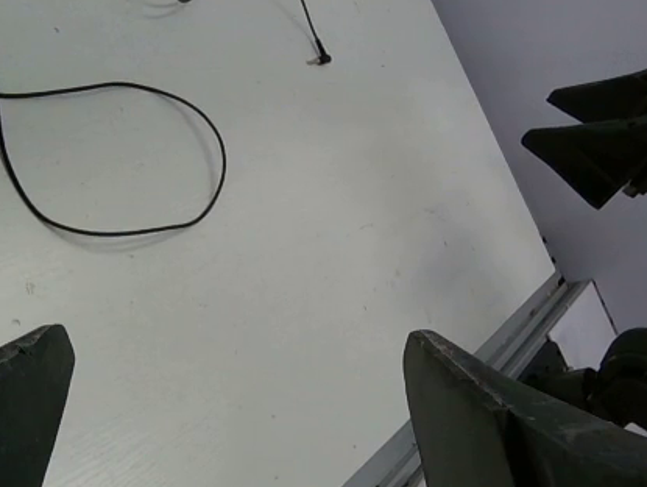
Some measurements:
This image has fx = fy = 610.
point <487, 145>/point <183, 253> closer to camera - Point <183, 253>
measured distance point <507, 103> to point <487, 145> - 12 cm
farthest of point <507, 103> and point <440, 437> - Point <507, 103>
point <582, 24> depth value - 80 cm
